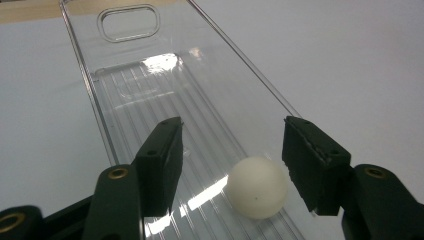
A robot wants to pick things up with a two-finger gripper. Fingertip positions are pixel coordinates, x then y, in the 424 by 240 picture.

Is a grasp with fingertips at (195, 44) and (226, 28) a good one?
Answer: No

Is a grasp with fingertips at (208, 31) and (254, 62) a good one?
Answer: Yes

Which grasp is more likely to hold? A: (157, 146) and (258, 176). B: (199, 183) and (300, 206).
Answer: B

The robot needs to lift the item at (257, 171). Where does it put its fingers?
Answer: [[220, 165], [284, 228]]

